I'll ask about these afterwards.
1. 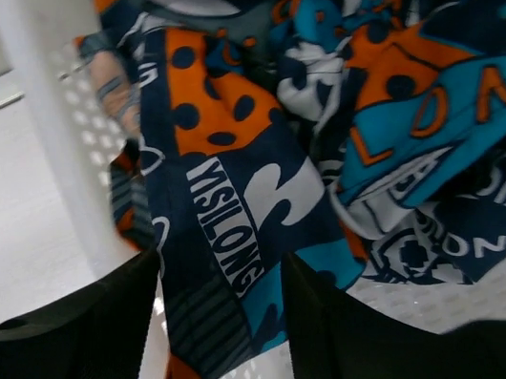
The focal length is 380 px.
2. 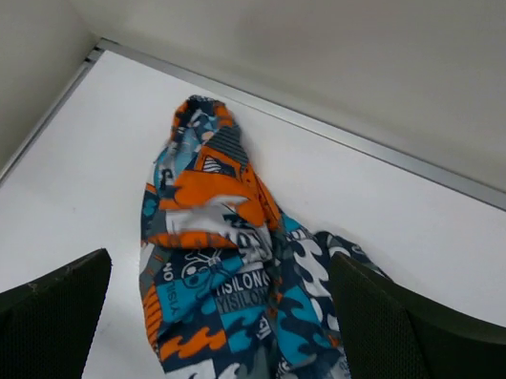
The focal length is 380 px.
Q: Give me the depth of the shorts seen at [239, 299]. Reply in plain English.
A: It's 0.455 m away.
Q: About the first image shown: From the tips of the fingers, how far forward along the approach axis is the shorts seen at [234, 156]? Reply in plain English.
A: Around 0.045 m forward.
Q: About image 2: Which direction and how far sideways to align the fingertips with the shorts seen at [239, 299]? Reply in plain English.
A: That's 0.014 m right.
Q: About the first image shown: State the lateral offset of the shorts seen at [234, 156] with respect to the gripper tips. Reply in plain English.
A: 0.007 m right.
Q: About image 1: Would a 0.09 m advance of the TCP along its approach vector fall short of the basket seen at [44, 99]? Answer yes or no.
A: No.
